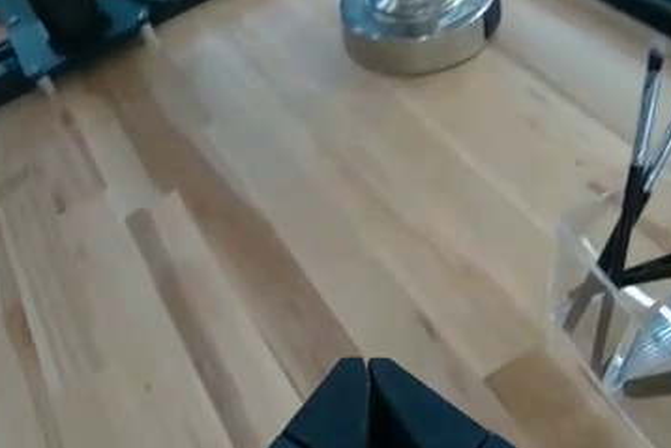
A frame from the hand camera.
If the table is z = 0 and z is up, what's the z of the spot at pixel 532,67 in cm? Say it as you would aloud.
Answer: Zero centimetres.
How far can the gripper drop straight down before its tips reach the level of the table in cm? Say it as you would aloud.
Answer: Twenty-one centimetres.
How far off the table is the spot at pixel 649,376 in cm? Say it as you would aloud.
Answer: Two centimetres.
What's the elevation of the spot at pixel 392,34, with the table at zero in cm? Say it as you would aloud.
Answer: Three centimetres.
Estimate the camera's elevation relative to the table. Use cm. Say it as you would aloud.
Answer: Thirty-one centimetres.
